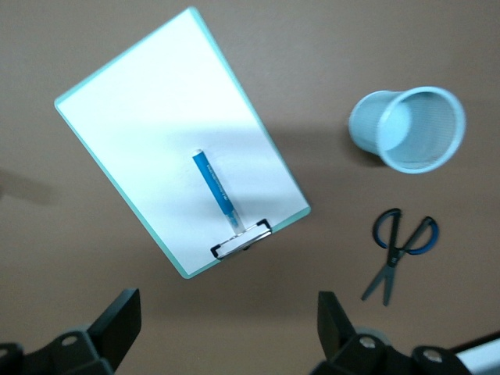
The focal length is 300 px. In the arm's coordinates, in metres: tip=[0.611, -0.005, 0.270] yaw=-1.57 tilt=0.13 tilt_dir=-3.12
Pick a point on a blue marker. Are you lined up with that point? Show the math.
Blue marker: pixel (208, 175)
Spot straight below the gripper: (241, 183)
Error right in the picture ≈ -0.043 m
Error up in the picture ≈ 0.016 m
Picture right, in the arm's axes = (cos(yaw), sin(yaw)) = (cos(-1.57), sin(-1.57)) = (0.001, -1.000)
Picture up, in the arm's axes = (-sin(yaw), cos(yaw)) = (1.000, 0.001)
Move = error right × picture right + error up × picture up = -0.043 × (0.001, -1.000) + 0.016 × (1.000, 0.001) = (0.016, 0.043) m
Target = tip + move = (0.611, -0.005) + (0.016, 0.043) = (0.627, 0.038) m
Length of the move = √(0.016² + 0.043²) = 0.046 m
Lined up (within 0.02 m)? 0.046 ≥ 0.02, so no
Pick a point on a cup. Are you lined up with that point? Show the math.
Cup: pixel (414, 128)
Spot straight below the gripper: (241, 183)
Error right in the picture ≈ 0.225 m
Error up in the picture ≈ 0.076 m
Picture right, in the arm's axes = (cos(yaw), sin(yaw)) = (cos(-1.57), sin(-1.57)) = (0.001, -1.000)
Picture up, in the arm's axes = (-sin(yaw), cos(yaw)) = (1.000, 0.001)
Move = error right × picture right + error up × picture up = 0.225 × (0.001, -1.000) + 0.076 × (1.000, 0.001) = (0.076, -0.225) m
Target = tip + move = (0.611, -0.005) + (0.076, -0.225) = (0.687, -0.230) m
Length of the move = √(0.076² + (-0.225)²) = 0.237 m
Lined up (within 0.02 m)? 0.237 ≥ 0.02, so no
